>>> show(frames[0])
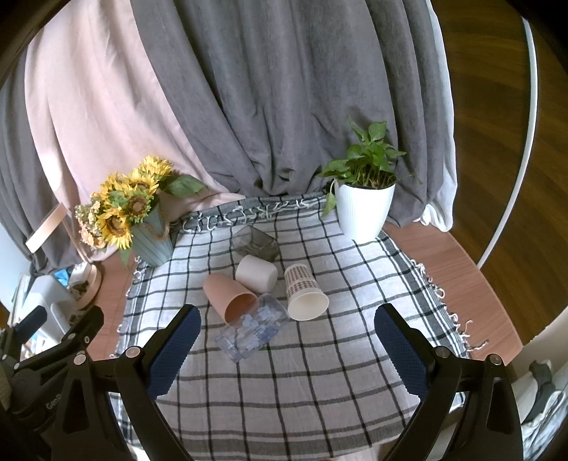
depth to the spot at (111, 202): 0.34 metres
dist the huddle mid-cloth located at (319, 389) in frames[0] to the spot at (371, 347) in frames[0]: 0.11 metres
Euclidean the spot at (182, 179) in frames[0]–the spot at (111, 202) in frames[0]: 0.21 metres
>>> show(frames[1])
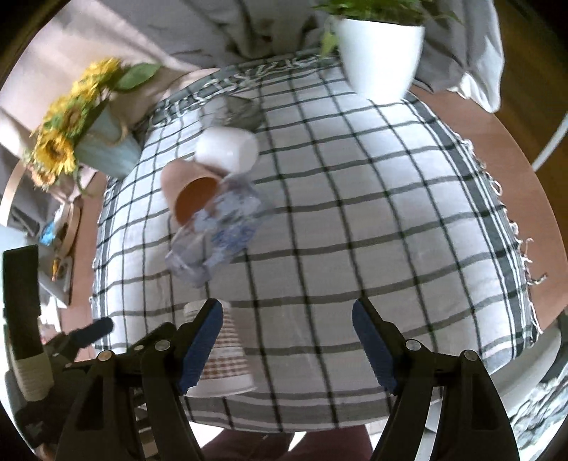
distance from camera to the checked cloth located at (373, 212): 0.23 metres
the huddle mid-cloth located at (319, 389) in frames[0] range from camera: 0.29 metres
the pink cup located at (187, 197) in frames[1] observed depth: 0.22 metres
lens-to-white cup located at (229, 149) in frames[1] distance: 0.24 metres
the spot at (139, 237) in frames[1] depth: 0.31 metres
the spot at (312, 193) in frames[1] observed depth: 0.26 metres
